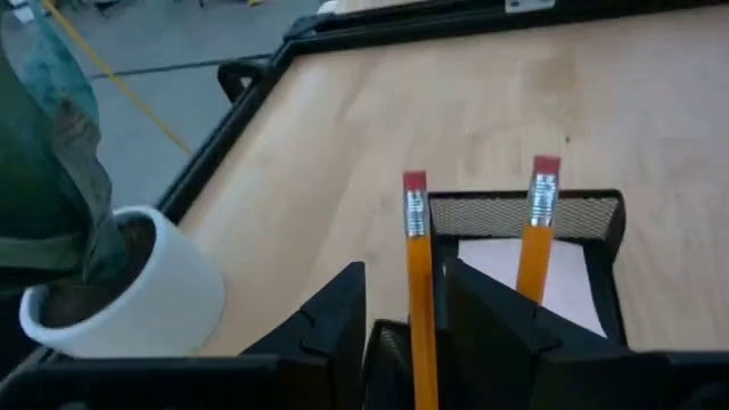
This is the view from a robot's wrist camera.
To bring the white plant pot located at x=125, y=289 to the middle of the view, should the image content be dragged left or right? Right
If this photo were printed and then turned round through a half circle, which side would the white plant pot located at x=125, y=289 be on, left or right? Right
